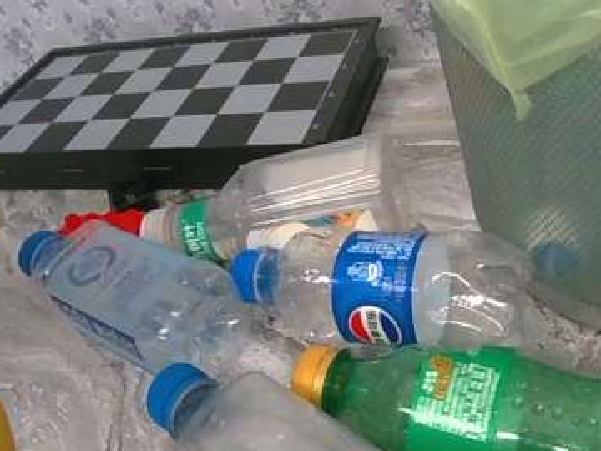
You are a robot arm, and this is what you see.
If the green bottle at x=518, y=436 is towed to the right on screen, is it being pulled toward the blue-capped bottle at x=388, y=289? -> No
Should someone who says the green bottle at x=518, y=436 appears right of the gripper in the wrist camera view be corrected? -> No
